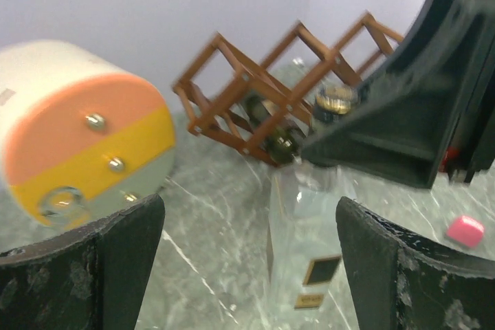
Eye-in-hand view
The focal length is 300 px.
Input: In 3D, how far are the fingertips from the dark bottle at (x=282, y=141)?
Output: 37.5 cm
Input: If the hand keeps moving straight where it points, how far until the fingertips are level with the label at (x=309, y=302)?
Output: 0.6 cm
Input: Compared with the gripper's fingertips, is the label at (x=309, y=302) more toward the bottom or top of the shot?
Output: bottom
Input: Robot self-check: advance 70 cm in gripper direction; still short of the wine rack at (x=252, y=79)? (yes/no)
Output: no
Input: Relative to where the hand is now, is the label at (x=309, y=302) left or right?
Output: right
